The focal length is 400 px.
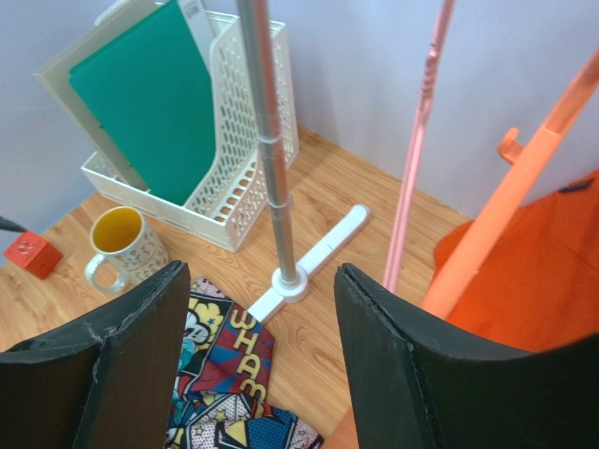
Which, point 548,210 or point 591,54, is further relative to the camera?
point 548,210

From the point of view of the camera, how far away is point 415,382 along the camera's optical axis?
0.227 ft

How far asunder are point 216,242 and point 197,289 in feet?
0.294

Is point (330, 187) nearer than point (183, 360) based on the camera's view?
No

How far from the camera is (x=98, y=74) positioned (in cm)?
51.4

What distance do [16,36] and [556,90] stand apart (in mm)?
746

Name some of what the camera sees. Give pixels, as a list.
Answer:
- thick orange hanger [525, 178]

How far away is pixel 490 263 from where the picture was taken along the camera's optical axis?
590 mm

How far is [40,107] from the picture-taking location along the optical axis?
0.658 metres

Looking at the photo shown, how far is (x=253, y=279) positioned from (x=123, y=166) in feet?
0.938

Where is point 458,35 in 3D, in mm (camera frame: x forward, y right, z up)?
(498, 190, 227)

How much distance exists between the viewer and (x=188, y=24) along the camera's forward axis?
0.585m

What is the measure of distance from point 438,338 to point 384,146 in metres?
0.679

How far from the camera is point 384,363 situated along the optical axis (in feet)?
0.284

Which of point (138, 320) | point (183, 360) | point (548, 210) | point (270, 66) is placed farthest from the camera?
point (183, 360)

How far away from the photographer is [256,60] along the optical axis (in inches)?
10.70

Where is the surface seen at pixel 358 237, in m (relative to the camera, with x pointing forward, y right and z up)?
(0.701, 0.099, -0.022)

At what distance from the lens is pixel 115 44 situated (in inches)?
20.25
